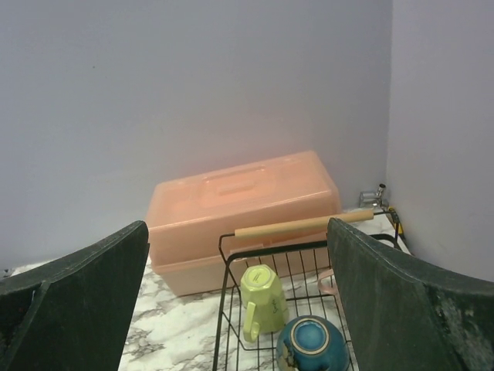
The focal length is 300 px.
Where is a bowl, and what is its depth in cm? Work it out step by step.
Position in the image: (312, 345)
Edges: (276, 343), (345, 343)
Size in the image = 345 - 276 = 69 px
Physical size ≈ 11.1 cm
Depth = focal length · physical size / size in the image = 300 · 11.1 / 69 = 48.3 cm
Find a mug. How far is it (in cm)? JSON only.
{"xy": [266, 305], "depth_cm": 52.8}
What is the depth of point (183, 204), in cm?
64.8
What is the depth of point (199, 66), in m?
0.647
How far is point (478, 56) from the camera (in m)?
0.401
